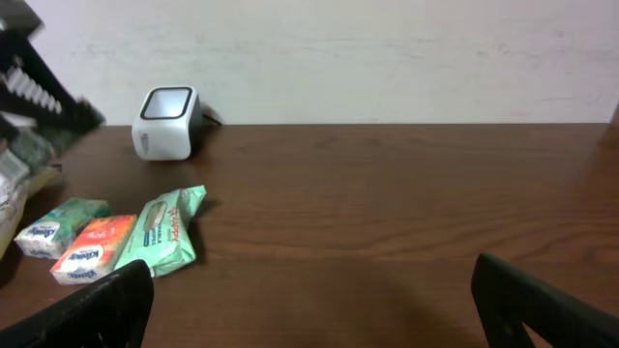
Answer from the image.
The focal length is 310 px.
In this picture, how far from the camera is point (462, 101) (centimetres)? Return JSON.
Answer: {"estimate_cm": 59.0}
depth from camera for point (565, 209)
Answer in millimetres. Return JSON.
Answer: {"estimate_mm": 375}
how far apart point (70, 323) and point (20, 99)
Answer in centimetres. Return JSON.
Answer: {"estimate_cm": 21.4}
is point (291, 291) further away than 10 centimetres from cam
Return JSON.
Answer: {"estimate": true}
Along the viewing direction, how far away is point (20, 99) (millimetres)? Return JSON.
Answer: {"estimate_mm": 205}
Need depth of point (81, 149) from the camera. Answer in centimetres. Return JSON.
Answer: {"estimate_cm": 54.4}
